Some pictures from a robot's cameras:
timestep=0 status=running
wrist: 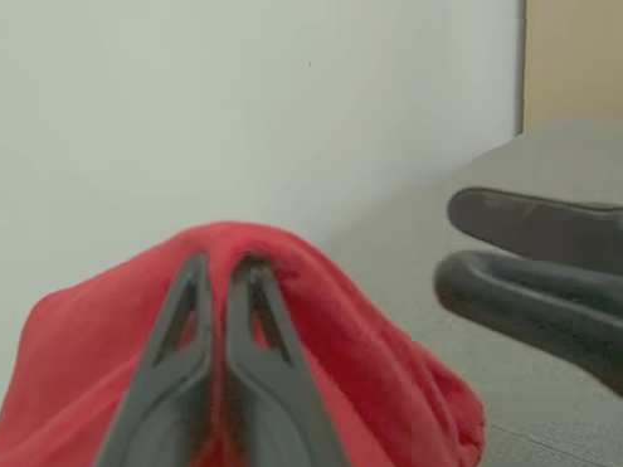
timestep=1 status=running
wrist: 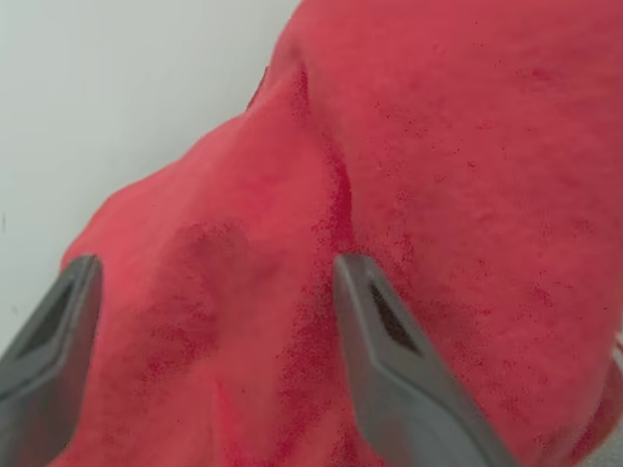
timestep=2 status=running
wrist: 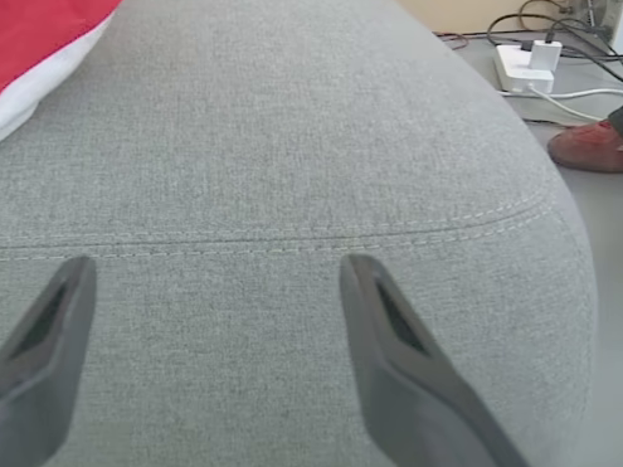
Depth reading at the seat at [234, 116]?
10.3 inches
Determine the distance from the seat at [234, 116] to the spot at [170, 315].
3.6 inches
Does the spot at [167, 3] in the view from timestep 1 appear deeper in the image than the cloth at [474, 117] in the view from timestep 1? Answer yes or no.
yes
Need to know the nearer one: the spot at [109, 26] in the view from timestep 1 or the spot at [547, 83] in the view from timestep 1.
the spot at [547, 83] in the view from timestep 1
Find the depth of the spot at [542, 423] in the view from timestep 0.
18.0 inches
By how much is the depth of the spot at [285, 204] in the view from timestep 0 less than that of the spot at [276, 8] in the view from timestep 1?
8.7 inches
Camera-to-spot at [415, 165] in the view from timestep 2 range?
9.9 inches
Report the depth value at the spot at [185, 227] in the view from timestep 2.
8.8 inches
